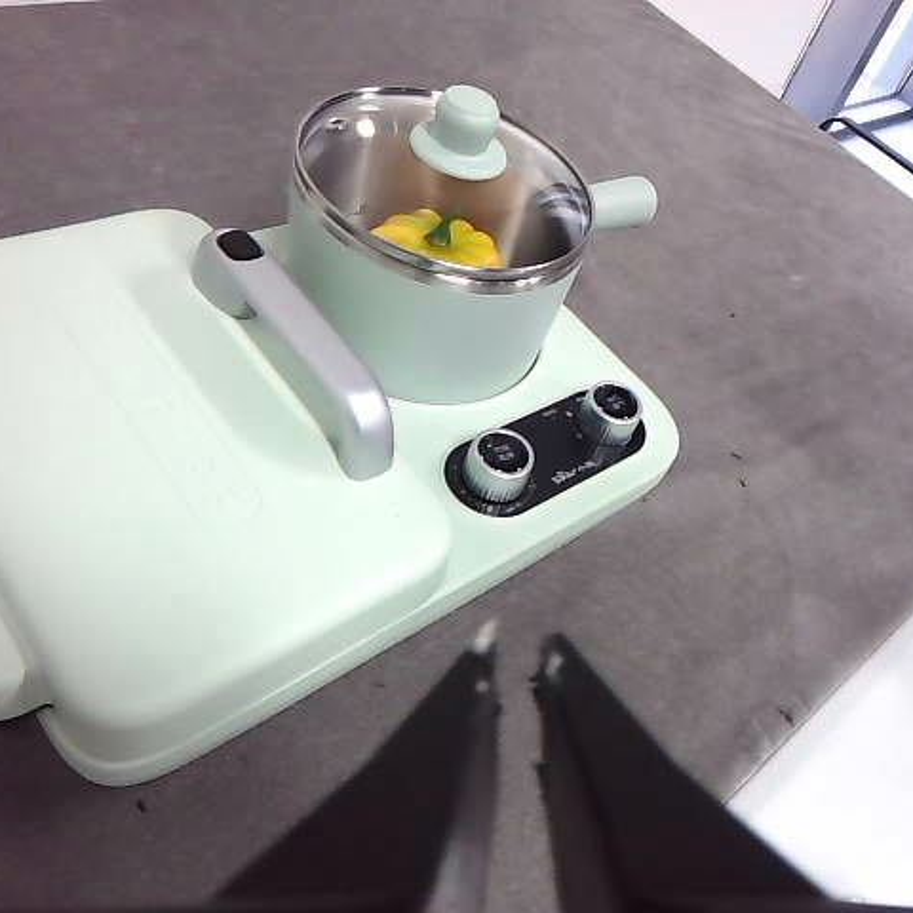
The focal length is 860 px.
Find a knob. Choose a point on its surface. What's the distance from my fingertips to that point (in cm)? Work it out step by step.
Where the fingertips would meet: at (527, 664), depth: about 12.3 cm
Knob: at (499, 461), depth: about 43.0 cm
Ahead = object depth - fingertip depth = 43.0 - 12.3 = 30.7 cm
Right of the fingertips: about -1.2 cm
Down from the fingertips: about -2.8 cm
Distance = sqrt(ahead^2 + right^2 + down^2) = sqrt(30.7^2 + (-1.2)^2 + (-2.8)^2) = 30.9 cm
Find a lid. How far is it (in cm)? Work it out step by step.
Pixel: (381, 153)
Opposite edges: (296, 160), (589, 204)
Span in the image = sqrt((589 - 296)^2 + (204 - 160)^2) = 296 px
Real span: about 15.3 cm
Depth = focal length * real span / span in the image = 860 * 15.3 / 296 = 44.5 cm
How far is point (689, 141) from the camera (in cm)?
87.2
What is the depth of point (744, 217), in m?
0.802
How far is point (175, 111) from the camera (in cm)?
65.7
